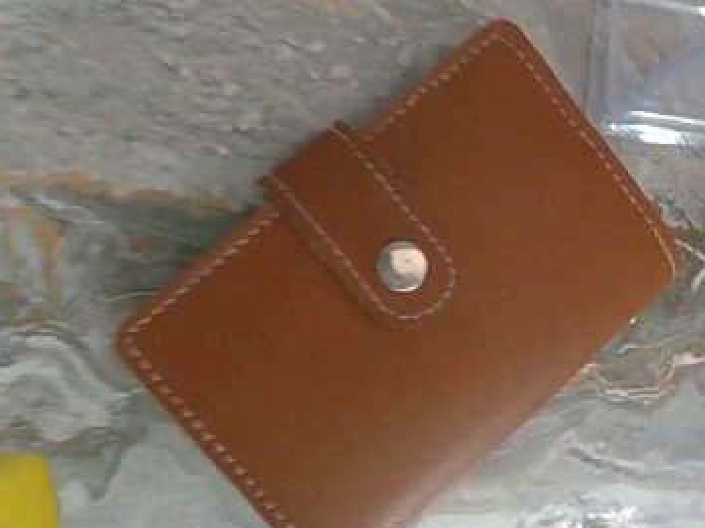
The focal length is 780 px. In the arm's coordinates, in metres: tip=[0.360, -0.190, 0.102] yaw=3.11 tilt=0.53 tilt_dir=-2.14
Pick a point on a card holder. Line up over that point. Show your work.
Card holder: at (399, 295)
Going straight down, the gripper lands at: (320, 385)
Error right in the image: about 0.015 m
Error up in the image: about 0.018 m
Image right, in the arm's axes = (cos(yaw), sin(yaw)) = (cos(3.11), sin(3.11)) = (-1.000, 0.032)
Image up, in the arm's axes = (-sin(yaw), cos(yaw)) = (-0.032, -1.000)
Move = error right * image right + error up * image up = 0.015 * (-1.000, 0.032) + 0.018 * (-0.032, -1.000) = (-0.016, -0.018) m
Goal = tip + move = (0.360, -0.190) + (-0.016, -0.018) = (0.344, -0.208) m
Length of the move = sqrt((-0.016)^2 + (-0.018)^2) = 0.024 m
Already lined up (within 0.02 m)? 0.024 >= 0.02, so no
